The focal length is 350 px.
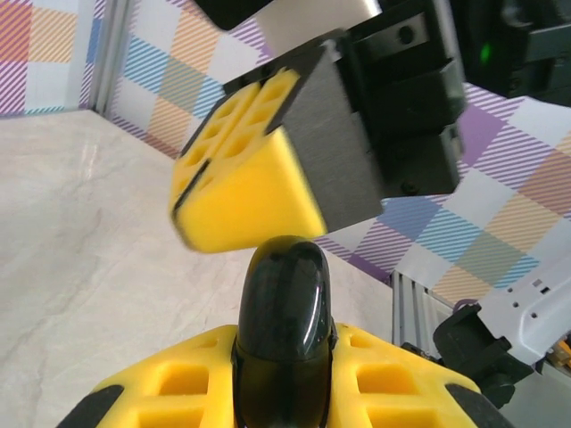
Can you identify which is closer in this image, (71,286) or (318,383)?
(318,383)

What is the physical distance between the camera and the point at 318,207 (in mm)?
98

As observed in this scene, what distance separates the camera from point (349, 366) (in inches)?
2.64

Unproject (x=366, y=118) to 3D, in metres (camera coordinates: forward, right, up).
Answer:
(0.127, 0.031, 0.035)

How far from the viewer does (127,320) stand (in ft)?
1.19

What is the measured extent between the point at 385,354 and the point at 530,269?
2.412 feet

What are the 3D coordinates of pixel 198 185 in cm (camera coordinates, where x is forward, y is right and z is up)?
(9.9, -2.3, 0.8)

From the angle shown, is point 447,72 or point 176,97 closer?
point 447,72

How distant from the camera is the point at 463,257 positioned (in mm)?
679

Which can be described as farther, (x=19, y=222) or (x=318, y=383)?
(x=19, y=222)

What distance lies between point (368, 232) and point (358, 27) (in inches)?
24.26

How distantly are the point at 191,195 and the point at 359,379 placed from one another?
62 mm

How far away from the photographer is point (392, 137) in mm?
131

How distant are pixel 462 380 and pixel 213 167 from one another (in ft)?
0.26

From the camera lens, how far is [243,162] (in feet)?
0.29

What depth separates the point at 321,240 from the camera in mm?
751

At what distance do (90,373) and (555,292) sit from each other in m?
0.43

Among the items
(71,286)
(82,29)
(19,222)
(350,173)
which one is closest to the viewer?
(350,173)

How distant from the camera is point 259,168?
9.0 cm

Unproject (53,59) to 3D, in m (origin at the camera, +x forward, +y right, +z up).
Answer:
(0.627, -0.411, 0.282)

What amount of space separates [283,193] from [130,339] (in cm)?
32.4

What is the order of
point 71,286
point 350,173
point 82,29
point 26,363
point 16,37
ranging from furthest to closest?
point 82,29 → point 16,37 → point 71,286 → point 26,363 → point 350,173

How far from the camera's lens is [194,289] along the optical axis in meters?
0.44
